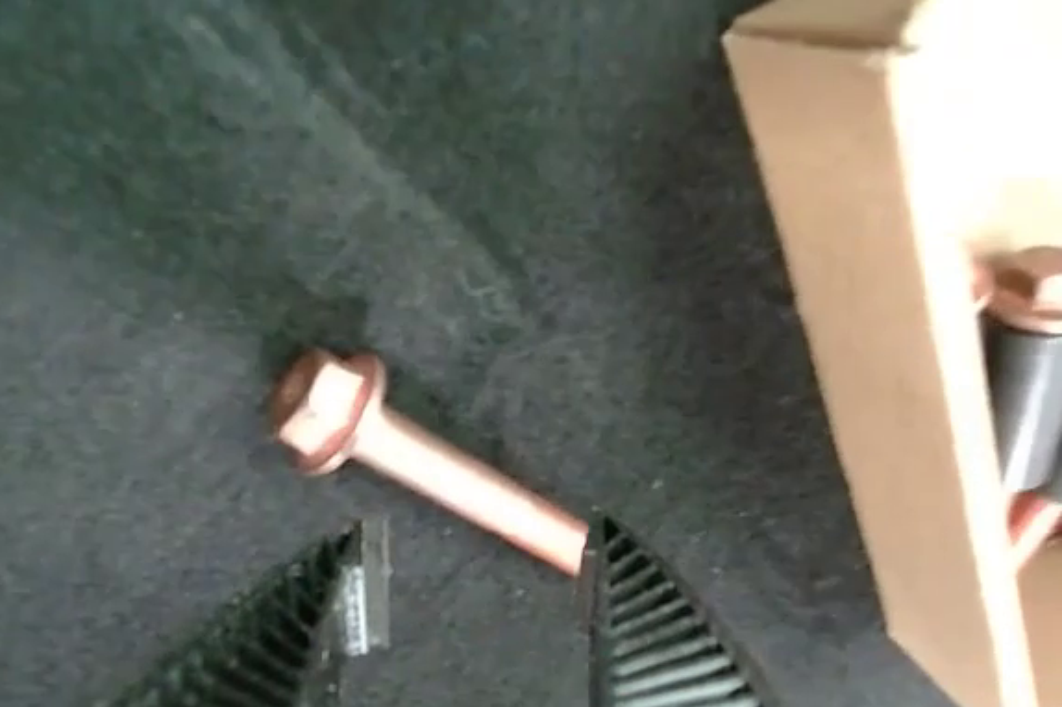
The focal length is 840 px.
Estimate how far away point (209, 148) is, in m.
0.119
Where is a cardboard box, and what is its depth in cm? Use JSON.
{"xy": [903, 121], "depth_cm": 10.4}
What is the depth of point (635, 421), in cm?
14.8
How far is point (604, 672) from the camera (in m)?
0.094
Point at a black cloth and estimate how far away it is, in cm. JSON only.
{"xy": [143, 198], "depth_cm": 12.0}
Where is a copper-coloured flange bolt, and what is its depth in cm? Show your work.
Pixel: (1027, 295)
Edge pixels: (1024, 250), (1024, 330)
Apparent size = 330 - 250 = 80 px
True size: about 1.4 cm
Depth = focal length * true size / apparent size = 840 * 1.4 / 80 = 14.7 cm
